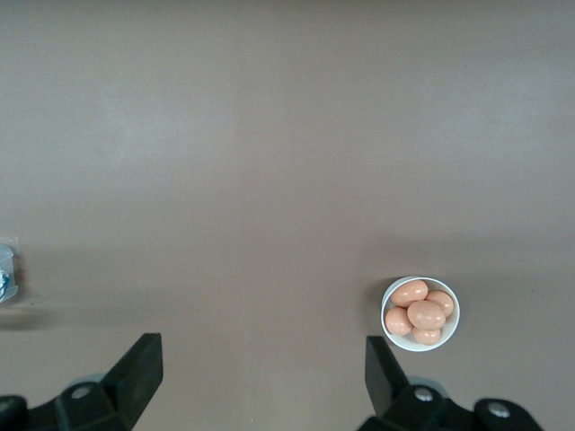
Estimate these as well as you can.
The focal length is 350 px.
> How far away from the viewer does the surface at (x=97, y=319) sit? Use mm.
590 millimeters or so.
> Estimate depth: the surface at (x=534, y=25). Use mm.
That's 511 millimeters.
> Q: distance between the surface at (x=97, y=319) and the surface at (x=534, y=388)? Use mm.
Approximately 754 millimeters.
> Determine whether the surface at (x=356, y=290) is located at a distance greater than 300 millimeters from the camera. Write 1 for yes and 0 for no.
1
